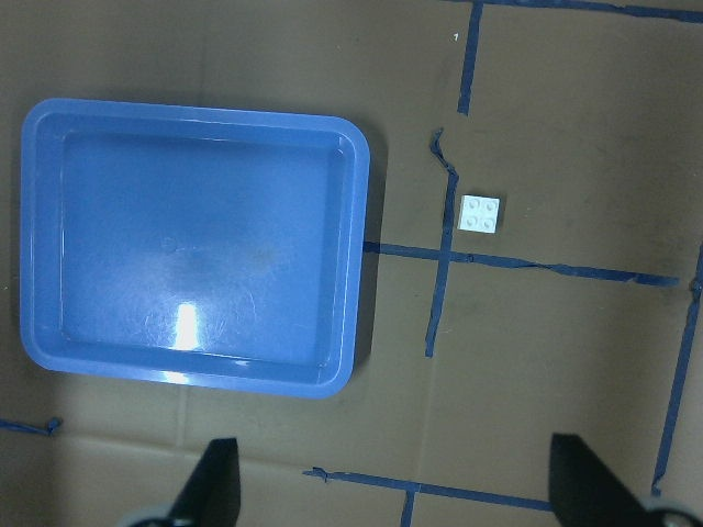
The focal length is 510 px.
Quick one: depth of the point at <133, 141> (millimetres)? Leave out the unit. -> 506
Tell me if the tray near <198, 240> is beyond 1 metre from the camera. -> No
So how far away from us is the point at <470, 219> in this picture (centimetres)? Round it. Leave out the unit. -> 47
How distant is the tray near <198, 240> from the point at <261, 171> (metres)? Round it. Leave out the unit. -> 0.10
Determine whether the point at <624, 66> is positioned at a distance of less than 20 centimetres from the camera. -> No
